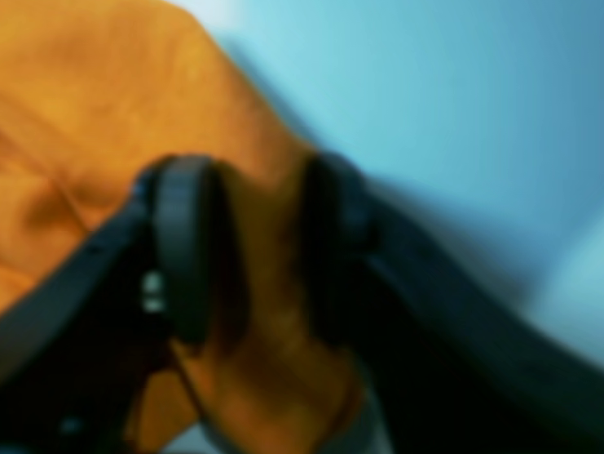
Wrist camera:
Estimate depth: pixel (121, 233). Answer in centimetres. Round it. 8cm
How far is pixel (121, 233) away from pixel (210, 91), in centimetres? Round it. 5cm
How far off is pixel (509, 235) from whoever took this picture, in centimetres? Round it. 12cm
